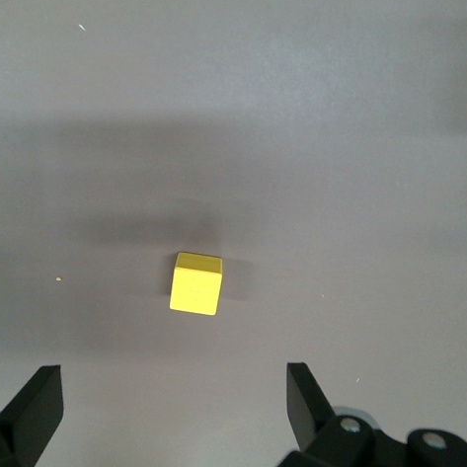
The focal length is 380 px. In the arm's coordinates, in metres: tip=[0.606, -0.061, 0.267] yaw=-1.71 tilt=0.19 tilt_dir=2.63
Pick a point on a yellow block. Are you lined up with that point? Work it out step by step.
Yellow block: at (195, 284)
Spot straight below the gripper: (204, 213)
Gap right in the picture ≈ -0.007 m
Gap up in the picture ≈ -0.064 m
Picture right, in the arm's axes = (cos(yaw), sin(yaw)) = (cos(-1.71), sin(-1.71)) = (-0.139, -0.990)
Picture up, in the arm's axes = (-sin(yaw), cos(yaw)) = (0.990, -0.139)
Move = gap right × picture right + gap up × picture up = -0.007 × (-0.139, -0.990) + (-0.064) × (0.990, -0.139) = (-0.062, 0.016) m
Goal = tip + move = (0.606, -0.061) + (-0.062, 0.016) = (0.544, -0.045) m
Length of the move = √((-0.062)² + 0.016²) = 0.064 m
Lined up (within 0.02 m)? 0.064 ≥ 0.02, so no
